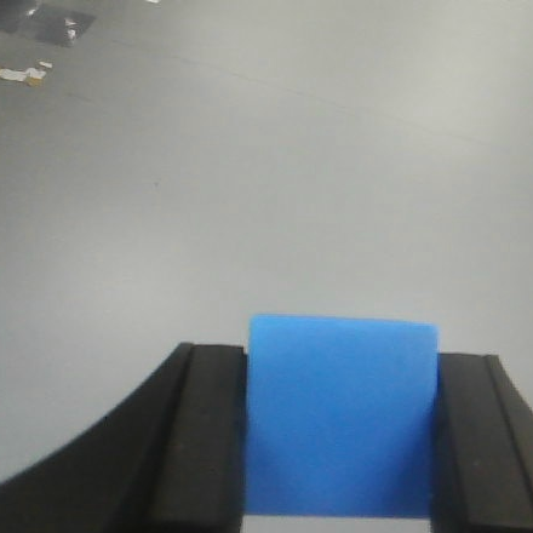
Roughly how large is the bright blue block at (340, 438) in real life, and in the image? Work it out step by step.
Actual size ~ 3.6 cm
Opposite edges: (339, 515), (344, 319)
Size in pixels = sqrt((344 - 339)**2 + (515 - 319)**2) = 196 px
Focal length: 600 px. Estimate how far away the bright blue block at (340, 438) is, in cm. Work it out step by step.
Depth = focal length * actual size / size in pixels = 600 * 3.6 / 196 = 11.0 cm
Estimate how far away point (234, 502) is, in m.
0.09
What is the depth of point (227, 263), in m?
1.33
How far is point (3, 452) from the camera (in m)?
0.99
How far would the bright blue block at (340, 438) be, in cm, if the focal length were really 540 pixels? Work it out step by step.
Depth = focal length * actual size / size in pixels = 540 * 3.6 / 196 = 9.9 cm
